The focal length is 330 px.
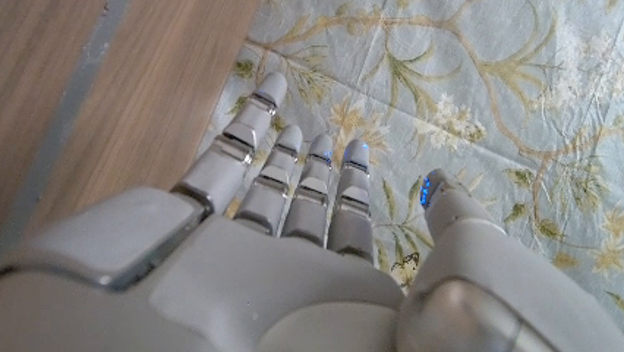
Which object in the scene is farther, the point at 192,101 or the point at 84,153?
the point at 192,101

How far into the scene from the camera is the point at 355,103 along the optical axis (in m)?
0.47

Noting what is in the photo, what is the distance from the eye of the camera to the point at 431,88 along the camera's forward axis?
461 millimetres

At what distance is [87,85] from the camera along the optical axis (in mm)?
213

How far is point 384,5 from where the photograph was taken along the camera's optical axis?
45.5 centimetres

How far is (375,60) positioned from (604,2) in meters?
0.34

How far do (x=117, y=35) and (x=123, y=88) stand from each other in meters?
0.04

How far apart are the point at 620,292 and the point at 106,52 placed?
2.352ft

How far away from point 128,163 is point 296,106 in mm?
239

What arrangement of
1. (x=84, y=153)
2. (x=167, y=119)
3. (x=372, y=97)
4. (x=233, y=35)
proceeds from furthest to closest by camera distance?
(x=372, y=97)
(x=233, y=35)
(x=167, y=119)
(x=84, y=153)

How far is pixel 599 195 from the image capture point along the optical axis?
470mm

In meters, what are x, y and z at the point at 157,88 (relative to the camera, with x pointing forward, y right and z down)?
(0.296, -0.138, -0.073)

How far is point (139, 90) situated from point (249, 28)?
0.25 metres

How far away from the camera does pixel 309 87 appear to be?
0.47 m

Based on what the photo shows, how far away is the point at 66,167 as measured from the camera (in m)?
0.23

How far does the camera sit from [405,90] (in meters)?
0.46

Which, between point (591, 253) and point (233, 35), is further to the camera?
point (591, 253)

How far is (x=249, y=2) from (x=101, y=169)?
27.7cm

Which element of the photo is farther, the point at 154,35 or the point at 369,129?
the point at 369,129

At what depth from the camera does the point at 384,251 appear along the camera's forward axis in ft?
1.61

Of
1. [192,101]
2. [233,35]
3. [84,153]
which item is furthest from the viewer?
[233,35]

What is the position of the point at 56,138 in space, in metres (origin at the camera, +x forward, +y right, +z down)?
(0.207, -0.156, -0.022)

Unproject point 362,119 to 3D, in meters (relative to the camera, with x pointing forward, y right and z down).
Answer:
(0.468, 0.075, -0.077)
